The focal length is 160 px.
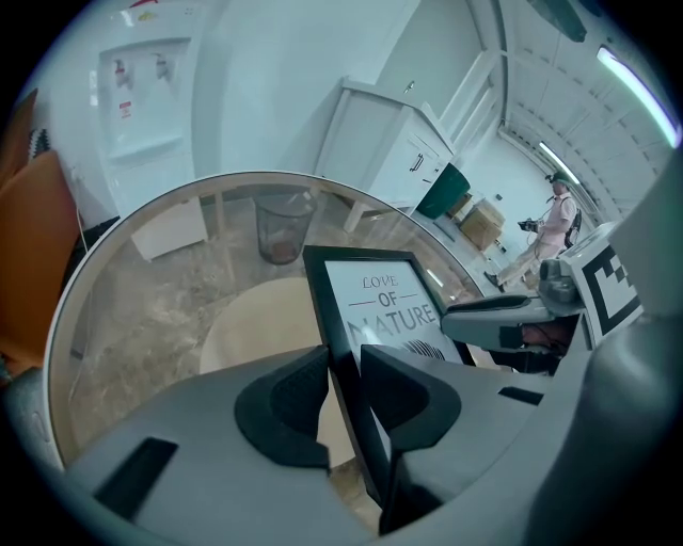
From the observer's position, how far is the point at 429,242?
1.108ft

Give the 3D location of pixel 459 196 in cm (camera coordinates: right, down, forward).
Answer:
(143.9, -85.2, 161.9)

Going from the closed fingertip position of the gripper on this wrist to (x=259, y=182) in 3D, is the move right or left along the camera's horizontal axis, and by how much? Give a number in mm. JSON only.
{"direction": "left", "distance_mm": 156}

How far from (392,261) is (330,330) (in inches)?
3.61

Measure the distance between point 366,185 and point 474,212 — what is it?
7.930 ft

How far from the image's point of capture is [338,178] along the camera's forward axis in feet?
3.145

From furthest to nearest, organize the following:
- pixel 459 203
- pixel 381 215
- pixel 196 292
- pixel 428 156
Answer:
pixel 459 203 → pixel 428 156 → pixel 196 292 → pixel 381 215

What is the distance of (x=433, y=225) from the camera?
6.274ft

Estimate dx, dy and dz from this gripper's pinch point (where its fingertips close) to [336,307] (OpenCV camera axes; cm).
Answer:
(-1.2, -2.2, 0.8)

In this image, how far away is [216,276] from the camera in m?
0.522

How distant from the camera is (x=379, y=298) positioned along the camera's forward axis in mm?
134

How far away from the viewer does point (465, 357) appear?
0.418 feet

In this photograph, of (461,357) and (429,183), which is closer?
(461,357)

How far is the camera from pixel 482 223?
204.4cm

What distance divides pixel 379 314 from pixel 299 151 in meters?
1.106

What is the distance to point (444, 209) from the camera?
187.7 cm

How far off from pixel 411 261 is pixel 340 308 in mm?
100

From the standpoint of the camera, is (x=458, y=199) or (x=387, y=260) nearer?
(x=387, y=260)

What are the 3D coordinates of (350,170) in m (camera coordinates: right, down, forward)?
(0.052, -0.572, 0.870)

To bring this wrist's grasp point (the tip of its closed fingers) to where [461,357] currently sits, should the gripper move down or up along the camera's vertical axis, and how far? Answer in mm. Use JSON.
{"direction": "down", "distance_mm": 40}

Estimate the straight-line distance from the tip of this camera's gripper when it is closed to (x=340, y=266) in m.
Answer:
0.060

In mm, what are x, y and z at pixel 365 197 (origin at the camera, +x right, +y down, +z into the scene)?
(53, -153, 340)

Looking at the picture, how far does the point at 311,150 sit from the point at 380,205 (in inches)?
34.98

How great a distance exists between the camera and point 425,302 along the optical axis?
0.147m

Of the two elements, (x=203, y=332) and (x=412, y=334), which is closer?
(x=412, y=334)

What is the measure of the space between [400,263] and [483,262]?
2661mm

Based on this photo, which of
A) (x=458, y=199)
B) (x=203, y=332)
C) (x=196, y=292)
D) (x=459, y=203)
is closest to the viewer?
(x=203, y=332)
